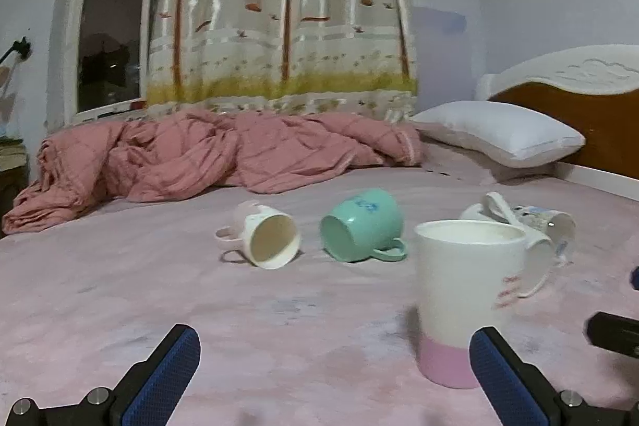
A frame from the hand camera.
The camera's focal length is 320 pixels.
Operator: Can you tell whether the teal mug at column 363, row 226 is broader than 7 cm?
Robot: Yes.
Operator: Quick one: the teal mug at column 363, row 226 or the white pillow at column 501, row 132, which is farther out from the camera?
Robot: The white pillow, it's more distant.
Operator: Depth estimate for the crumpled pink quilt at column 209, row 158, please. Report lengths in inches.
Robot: 36.8 in from the camera.
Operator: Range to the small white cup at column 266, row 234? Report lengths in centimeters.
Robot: Maybe 43.2 cm.
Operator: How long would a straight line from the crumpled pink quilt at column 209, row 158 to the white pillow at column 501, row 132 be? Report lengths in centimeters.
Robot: Approximately 90.6 cm.
